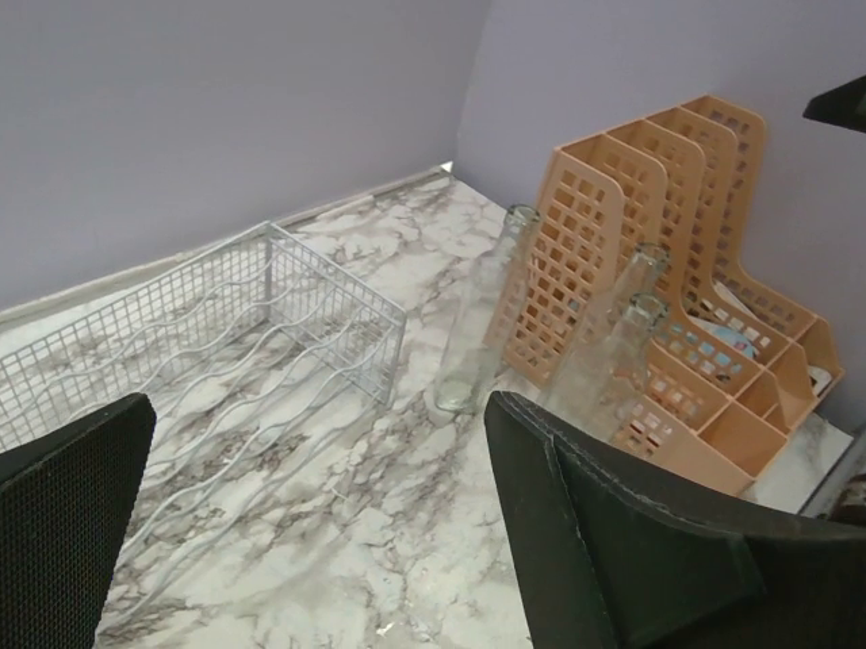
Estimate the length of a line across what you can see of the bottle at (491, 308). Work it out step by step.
Real size ≈ 5.8 cm
Edge pixels: (461, 298), (516, 318)
Apparent size = √((516 − 461)² + (318 − 298)²) = 59 px
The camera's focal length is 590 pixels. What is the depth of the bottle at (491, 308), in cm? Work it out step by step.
Depth = focal length × real size ÷ apparent size = 590 × 5.8 ÷ 59 = 58.0 cm
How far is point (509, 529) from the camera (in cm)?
13.2
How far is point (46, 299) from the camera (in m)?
0.744
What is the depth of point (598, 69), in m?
0.844
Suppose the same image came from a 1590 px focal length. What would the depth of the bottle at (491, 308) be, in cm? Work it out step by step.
Depth = focal length × real size ÷ apparent size = 1590 × 5.8 ÷ 59 = 156.3 cm
